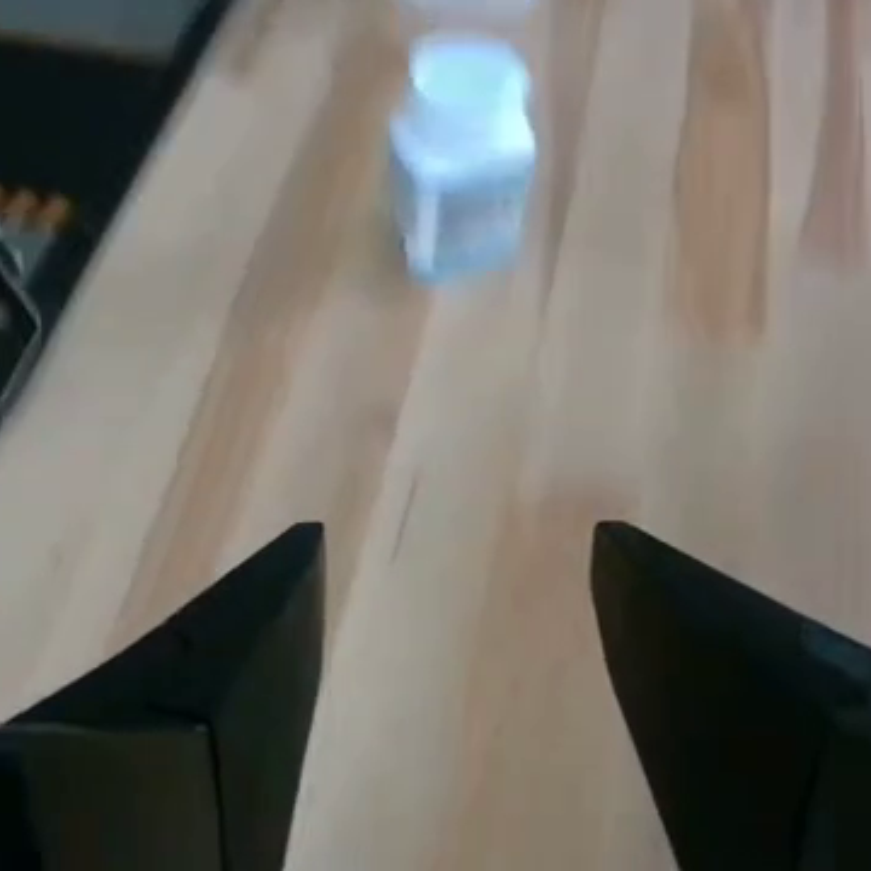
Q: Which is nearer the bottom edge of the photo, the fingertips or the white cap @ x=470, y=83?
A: the fingertips
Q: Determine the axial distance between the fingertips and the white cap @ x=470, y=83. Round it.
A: 20 cm
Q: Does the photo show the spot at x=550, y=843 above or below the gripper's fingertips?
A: below
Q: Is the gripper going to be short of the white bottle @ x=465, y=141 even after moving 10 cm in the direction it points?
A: yes
